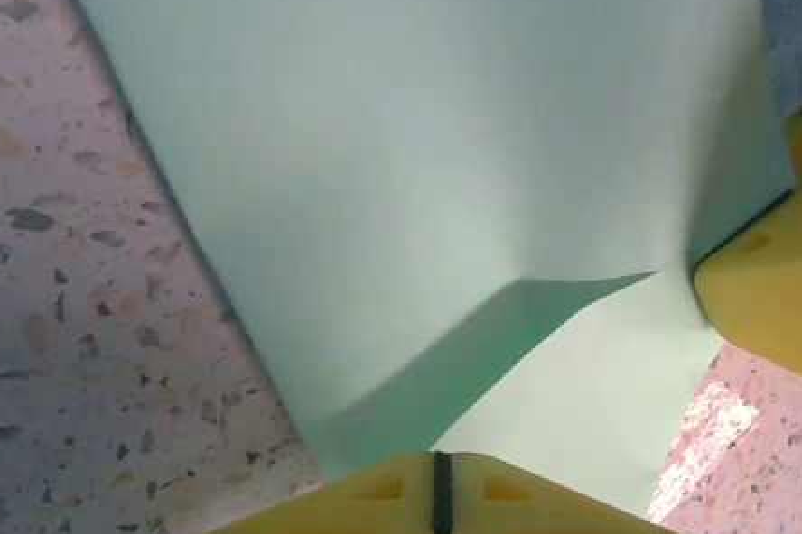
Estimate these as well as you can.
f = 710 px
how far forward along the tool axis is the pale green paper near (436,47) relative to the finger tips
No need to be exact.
5 cm
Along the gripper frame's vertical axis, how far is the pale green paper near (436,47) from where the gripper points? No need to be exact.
up: 5 cm
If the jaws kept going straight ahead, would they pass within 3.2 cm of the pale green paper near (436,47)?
no
